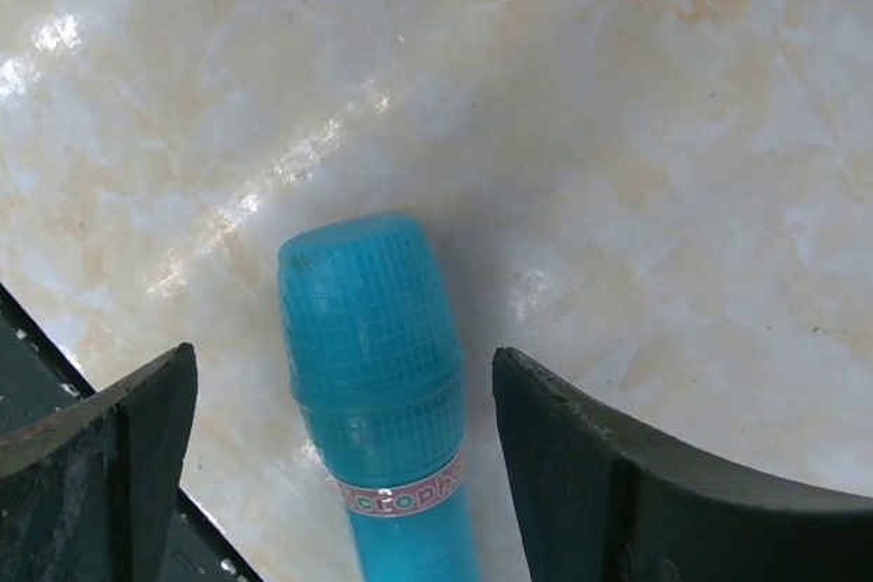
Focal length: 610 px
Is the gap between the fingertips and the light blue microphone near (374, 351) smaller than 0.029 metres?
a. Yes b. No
a. Yes

